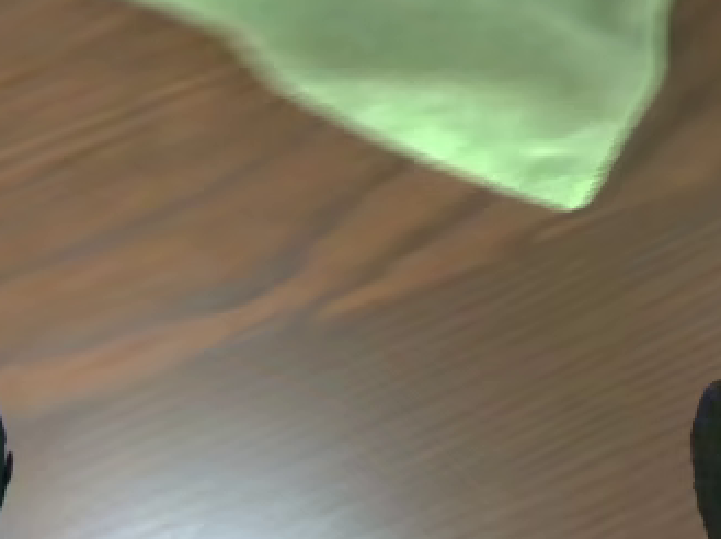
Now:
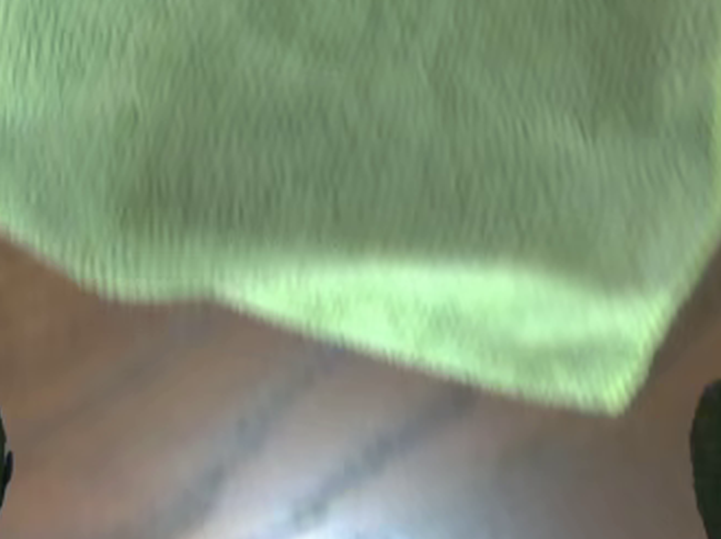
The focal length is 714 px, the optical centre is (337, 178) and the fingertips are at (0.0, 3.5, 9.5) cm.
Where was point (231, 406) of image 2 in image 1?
[313, 198]
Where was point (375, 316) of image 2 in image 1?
[430, 132]
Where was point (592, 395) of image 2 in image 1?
[564, 193]
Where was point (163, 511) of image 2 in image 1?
[255, 272]
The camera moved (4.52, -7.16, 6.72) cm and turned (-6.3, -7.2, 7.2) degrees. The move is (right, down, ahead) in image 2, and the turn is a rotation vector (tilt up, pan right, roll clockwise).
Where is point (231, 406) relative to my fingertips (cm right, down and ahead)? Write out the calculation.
Same point in image 1: (313, 198)
Lens distortion: small
Corrected for the turn = (313, 198) rotated by (6.3, 7.2, -7.2) degrees = (401, 117)
Disparity in y = 117 − 406 = -289 px
Pixels from centre = 117 − 178 = -61 px
Depth = (focal length × move down − pixels from centre × move ahead) / disparity = (714 × (-7.16) − (-61) × 6.72) / (-289) = (-5112.24 − (-409.92)) / (-289) = -4702.32 / (-289) = 16.3 cm
Right of the camera = (x − centre x) × depth / focal length = (231 − 337) × 16.3 / 714 = -2.4 cm
Down from the camera = (y − centre y) × depth / focal length = (406 − 178) × 16.3 / 714 = 5.2 cm
From the fingertips = (right, down, depth) − fingertips = (-2.4, 5.2, 16.3) − (0.0, 3.5, 9.5) = (-2.4, 1.7, 6.8) cm
Between the fingers? no
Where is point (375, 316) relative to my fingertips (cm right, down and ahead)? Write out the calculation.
Same point in image 1: (430, 132)
Lens distortion: small
Corrected for the turn = (430, 132) rotated by (6.3, 7.2, -7.2) degrees = (513, 33)
Disparity in y = 33 − 316 = -283 px
Pixels from centre = 33 − 178 = -145 px
Depth = (focal length × move down − pixels from centre × move ahead) / disparity = (714 × (-7.16) − (-145) × 6.72) / (-283) = (-5112.24 − (-974.4)) / (-283) = -4137.84 / (-283) = 14.6 cm
Right of the camera = (x − centre x) × depth / focal length = (375 − 337) × 14.6 / 714 = 0.8 cm
Down from the camera = (y − centre y) × depth / focal length = (316 − 178) × 14.6 / 714 = 2.8 cm
From the fingertips = (right, down, depth) − fingertips = (0.8, 2.8, 14.6) − (0.0, 3.5, 9.5) = (0.8, -0.7, 5.1) cm
Between the fingers? no
